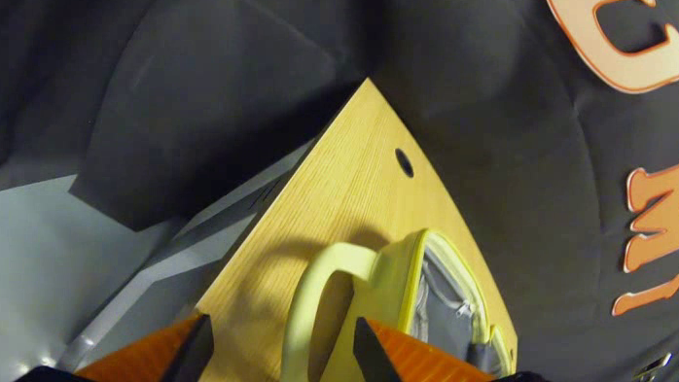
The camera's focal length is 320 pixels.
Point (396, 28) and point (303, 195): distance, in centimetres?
My estimate is 41.7 cm.
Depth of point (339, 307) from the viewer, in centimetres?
I'd estimate 21.2 cm.
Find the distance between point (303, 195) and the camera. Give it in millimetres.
Somewhere near 252 mm.
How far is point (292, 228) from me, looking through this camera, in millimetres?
Roughly 222 mm from the viewpoint.
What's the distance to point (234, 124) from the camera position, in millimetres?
It's roughly 602 mm from the lens.
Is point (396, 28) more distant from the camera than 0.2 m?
yes
